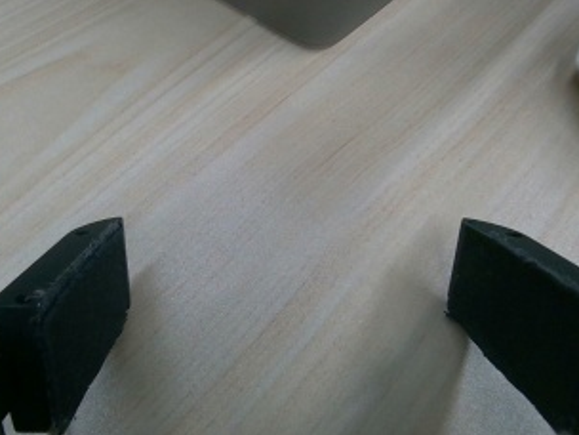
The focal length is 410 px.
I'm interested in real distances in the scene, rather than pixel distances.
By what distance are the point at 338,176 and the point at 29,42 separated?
0.120m

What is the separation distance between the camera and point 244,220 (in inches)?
4.44

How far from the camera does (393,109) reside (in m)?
0.135

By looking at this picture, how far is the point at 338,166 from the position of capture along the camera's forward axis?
12.3 centimetres

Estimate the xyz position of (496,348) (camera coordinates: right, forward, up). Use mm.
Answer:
(36, 76, -23)

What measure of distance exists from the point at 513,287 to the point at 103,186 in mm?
102

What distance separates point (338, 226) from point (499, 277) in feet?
0.155

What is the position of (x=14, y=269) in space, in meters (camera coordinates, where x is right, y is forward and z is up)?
(-0.072, 0.101, -0.014)

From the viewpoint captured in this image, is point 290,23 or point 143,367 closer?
point 143,367

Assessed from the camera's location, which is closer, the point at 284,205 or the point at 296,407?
the point at 296,407

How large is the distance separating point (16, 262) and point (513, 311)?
0.112 metres

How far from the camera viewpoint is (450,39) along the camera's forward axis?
154 millimetres

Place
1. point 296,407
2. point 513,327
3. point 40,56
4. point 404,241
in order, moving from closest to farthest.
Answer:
point 513,327 → point 296,407 → point 404,241 → point 40,56

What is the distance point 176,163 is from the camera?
12.0 cm

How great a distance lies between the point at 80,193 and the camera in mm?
112

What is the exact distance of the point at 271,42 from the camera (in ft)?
0.479

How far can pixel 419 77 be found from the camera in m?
0.143

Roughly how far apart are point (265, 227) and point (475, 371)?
0.061 metres

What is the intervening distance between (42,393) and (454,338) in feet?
0.289

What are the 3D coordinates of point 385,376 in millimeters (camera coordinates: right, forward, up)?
(22, 97, -36)

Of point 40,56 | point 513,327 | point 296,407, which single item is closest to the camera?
point 513,327

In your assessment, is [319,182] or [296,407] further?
[319,182]

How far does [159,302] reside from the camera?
100mm
